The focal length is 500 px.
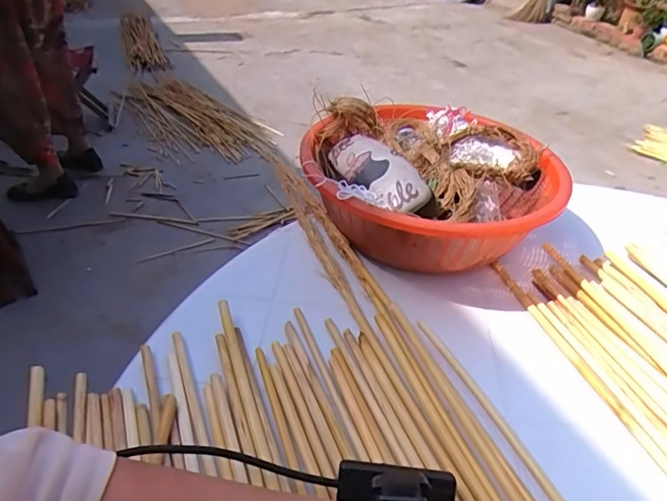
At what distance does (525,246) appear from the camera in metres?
0.545

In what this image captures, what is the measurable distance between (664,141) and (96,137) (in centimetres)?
247.6

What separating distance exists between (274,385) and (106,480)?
0.506ft

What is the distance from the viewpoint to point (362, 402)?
1.232ft

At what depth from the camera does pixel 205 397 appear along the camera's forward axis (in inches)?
14.48

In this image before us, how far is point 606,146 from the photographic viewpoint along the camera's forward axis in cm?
219.8

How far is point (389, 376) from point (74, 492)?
235 millimetres

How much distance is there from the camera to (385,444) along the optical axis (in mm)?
355

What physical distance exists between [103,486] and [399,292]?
1.016ft

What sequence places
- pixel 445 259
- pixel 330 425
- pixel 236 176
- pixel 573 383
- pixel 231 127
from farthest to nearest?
1. pixel 231 127
2. pixel 236 176
3. pixel 445 259
4. pixel 573 383
5. pixel 330 425

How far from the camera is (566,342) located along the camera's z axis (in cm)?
42.6

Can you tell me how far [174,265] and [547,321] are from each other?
128.7cm

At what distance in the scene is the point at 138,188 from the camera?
73.76 inches

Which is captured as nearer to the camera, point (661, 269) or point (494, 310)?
point (494, 310)

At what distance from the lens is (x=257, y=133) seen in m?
2.365

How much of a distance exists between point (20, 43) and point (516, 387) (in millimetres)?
1738

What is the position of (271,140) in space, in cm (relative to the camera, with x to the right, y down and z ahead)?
(-29.6, -52.9, 238.3)

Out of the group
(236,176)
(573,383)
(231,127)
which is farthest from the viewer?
(231,127)

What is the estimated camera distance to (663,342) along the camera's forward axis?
43.4 centimetres

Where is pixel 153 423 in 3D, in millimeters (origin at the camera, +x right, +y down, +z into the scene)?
(-128, 123, 352)

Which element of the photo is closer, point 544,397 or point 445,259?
point 544,397

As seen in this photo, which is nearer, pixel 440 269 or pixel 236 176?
pixel 440 269

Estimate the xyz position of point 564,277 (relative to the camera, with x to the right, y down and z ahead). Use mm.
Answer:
(230, 27, 495)
